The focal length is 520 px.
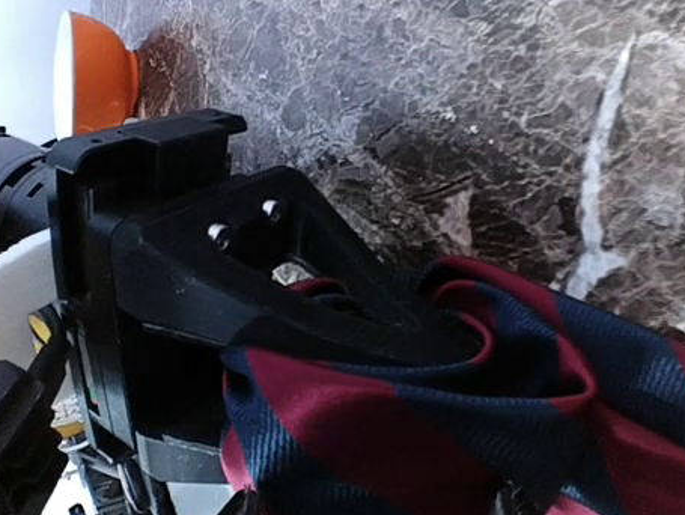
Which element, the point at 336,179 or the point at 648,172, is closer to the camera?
the point at 648,172

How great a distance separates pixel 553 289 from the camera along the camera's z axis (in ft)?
0.35

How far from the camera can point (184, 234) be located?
108 mm

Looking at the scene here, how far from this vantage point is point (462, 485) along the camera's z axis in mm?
90

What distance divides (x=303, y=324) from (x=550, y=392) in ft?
0.18

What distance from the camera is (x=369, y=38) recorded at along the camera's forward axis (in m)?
0.15

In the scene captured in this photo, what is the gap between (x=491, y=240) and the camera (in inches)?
4.87

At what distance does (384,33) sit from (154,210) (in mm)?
83

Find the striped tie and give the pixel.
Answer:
(405, 449)

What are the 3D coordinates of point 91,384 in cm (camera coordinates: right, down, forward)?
(-6.9, 3.5, 12.7)

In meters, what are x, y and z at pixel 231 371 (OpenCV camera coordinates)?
(-0.023, 0.023, 0.104)

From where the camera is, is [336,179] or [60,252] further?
[336,179]

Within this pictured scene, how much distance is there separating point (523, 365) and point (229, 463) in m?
0.07

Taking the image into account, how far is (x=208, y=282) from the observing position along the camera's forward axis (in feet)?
0.33

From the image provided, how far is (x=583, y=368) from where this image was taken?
0.10 metres

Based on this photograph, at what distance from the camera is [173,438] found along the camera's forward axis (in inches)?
4.78

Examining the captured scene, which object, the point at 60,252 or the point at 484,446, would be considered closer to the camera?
the point at 484,446
